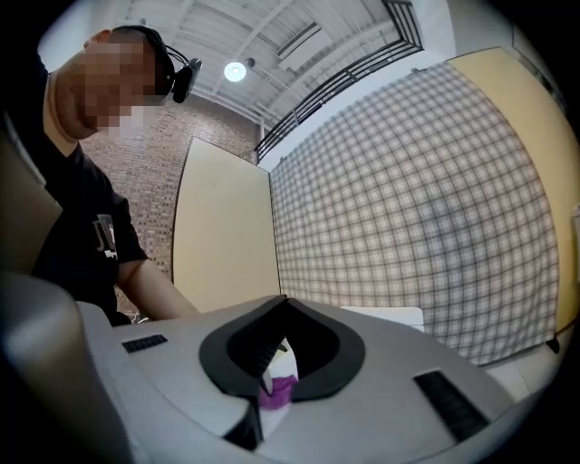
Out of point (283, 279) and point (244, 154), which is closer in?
Point (283, 279)

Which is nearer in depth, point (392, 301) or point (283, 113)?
Point (392, 301)

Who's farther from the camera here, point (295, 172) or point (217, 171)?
Point (295, 172)

